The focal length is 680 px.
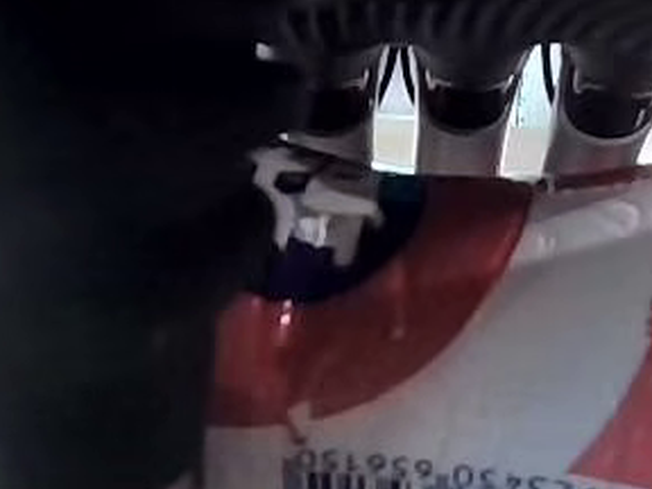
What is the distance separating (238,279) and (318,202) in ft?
0.13

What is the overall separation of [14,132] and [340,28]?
41mm

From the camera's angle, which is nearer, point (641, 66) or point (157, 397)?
point (157, 397)

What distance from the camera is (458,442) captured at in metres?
0.10

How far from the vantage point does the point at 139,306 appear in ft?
0.21

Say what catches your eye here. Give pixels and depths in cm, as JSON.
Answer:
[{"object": "gum tub", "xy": [542, 370], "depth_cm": 10.0}]

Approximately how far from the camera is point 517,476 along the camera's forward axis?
10.0cm

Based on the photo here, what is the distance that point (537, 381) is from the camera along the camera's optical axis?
0.10 meters

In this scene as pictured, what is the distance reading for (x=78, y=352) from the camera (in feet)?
0.20

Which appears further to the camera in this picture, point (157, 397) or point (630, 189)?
point (630, 189)

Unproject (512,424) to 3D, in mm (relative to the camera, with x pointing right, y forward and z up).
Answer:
(28, 98, -27)

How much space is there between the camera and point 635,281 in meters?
0.11

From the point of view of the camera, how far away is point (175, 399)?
0.231 feet

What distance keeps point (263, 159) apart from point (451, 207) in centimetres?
3.1

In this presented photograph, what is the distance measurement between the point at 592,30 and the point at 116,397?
65 millimetres

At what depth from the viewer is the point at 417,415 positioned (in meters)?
0.10

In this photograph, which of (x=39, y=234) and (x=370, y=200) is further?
(x=370, y=200)

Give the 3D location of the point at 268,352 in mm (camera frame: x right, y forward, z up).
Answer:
(-8, 100, -16)
